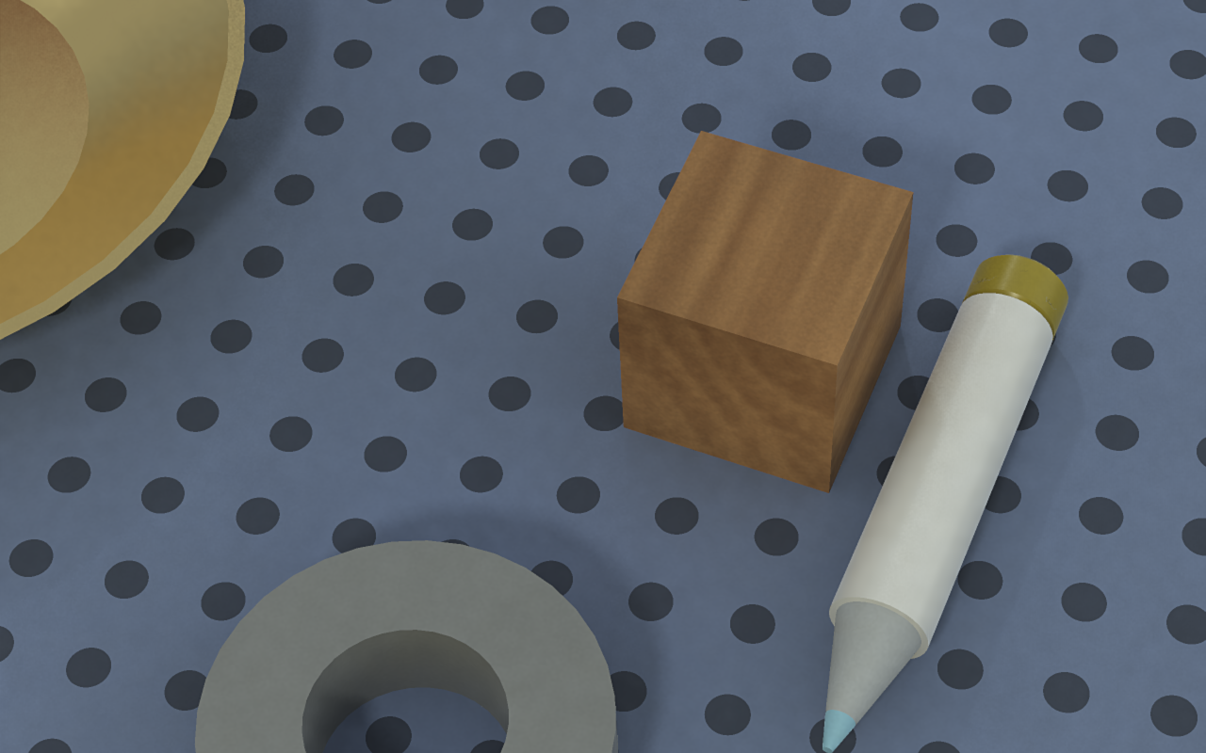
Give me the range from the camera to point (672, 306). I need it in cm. 43 centimetres from the camera.
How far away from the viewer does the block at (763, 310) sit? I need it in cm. 43 centimetres from the camera.
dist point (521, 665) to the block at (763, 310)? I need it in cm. Somewhere around 7 centimetres.
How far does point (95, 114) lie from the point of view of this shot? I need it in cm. That's 50 centimetres.
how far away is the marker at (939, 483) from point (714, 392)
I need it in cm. Around 4 centimetres.
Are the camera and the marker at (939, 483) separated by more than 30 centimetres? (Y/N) Y
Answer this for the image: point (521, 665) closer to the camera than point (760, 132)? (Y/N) Y
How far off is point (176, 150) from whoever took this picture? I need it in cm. Somewhere near 48 centimetres.
